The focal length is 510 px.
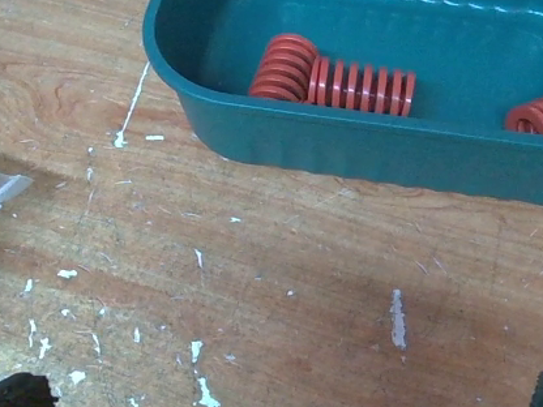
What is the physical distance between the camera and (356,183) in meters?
0.259

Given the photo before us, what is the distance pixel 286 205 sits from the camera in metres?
0.255

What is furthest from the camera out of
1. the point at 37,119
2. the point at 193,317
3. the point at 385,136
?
the point at 37,119

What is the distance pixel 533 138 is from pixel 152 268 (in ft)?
0.568

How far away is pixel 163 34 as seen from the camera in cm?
23.5

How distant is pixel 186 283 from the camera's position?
23.6 cm

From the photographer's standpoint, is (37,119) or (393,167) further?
(37,119)

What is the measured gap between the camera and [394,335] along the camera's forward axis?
0.220 m

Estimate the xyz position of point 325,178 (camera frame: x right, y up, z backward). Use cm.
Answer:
(2.8, 1.3, -26.1)

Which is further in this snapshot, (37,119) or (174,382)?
(37,119)

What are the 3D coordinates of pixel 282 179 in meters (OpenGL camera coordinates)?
(0.006, 0.012, -0.262)

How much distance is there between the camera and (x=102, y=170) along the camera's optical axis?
0.269m

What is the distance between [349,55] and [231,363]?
18.6cm

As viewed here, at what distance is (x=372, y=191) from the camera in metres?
0.257

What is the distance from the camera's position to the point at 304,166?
0.251 m

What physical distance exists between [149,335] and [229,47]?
17.3cm

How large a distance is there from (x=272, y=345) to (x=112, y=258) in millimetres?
87

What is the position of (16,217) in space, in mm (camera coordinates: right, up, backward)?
(-128, -7, -257)

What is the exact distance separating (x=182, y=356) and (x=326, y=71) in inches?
6.03

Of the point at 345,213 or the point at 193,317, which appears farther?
the point at 345,213

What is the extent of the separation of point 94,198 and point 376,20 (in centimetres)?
19.6

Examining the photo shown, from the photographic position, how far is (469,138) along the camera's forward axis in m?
0.193

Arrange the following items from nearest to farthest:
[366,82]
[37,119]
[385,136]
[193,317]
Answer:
[385,136], [193,317], [366,82], [37,119]
